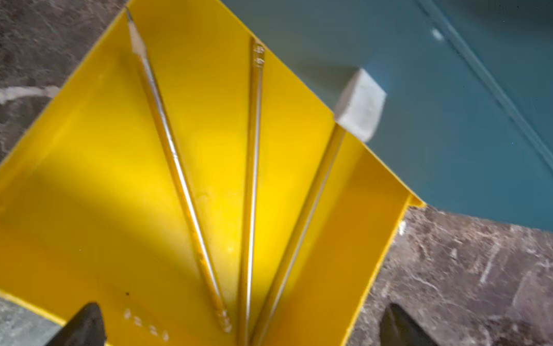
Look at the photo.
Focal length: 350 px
how far away is the open yellow drawer near (78, 191) from the camera in this shot
1) 0.119 meters
2) 0.467 meters
3) 0.187 meters
4) 0.296 meters
3
What's the distance from my viewpoint to pixel (220, 238)?
1) 0.069 meters
2) 0.103 meters
3) 0.230 meters
4) 0.154 meters
3
How far back from the lens is pixel (62, 16)?
1) 0.091 meters
2) 0.178 meters
2
pixel (255, 215) further from lens than pixel (343, 333)
1) Yes
2) No
1
What's the distance to pixel (212, 155) from the camera position?
1) 0.223 meters
2) 0.111 meters
1
Distance from pixel (281, 215) to the open yellow drawer near (78, 191)?
1) 0.066 meters
2) 0.130 meters
2
distance camera pixel (281, 215)
1) 0.730 meters
2) 0.249 meters
3) 0.146 meters
4) 0.427 meters
2
